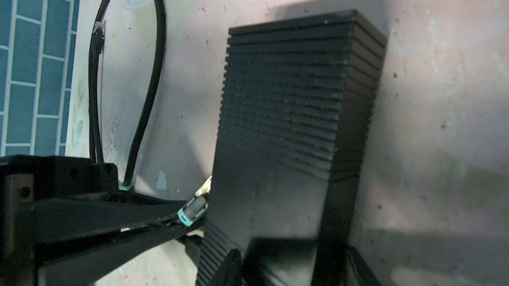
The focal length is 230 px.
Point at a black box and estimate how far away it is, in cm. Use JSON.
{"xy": [302, 74], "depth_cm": 8.3}
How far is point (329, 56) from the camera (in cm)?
7.7
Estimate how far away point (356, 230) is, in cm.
9.5
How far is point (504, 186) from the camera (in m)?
0.068
